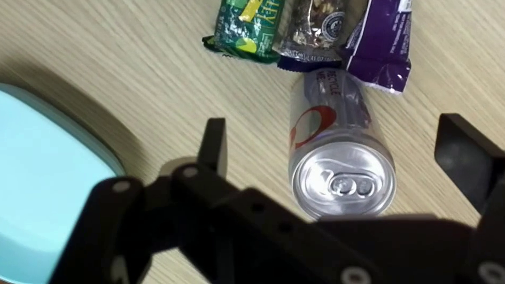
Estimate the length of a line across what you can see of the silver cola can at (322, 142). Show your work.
Real span ≈ 4.6 cm
Endpoints: (290, 144), (380, 140)
Apparent span = sqrt((380 - 290)^2 + (144 - 140)^2) = 90 px
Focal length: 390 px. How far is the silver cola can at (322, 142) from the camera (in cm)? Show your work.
Depth = focal length * real span / apparent span = 390 * 4.6 / 90 = 19.9 cm
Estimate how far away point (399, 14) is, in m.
0.237
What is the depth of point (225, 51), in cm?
26.3
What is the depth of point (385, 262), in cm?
8.4
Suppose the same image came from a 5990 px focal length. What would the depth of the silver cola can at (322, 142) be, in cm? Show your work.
Depth = focal length * real span / apparent span = 5990 * 4.6 / 90 = 306.2 cm
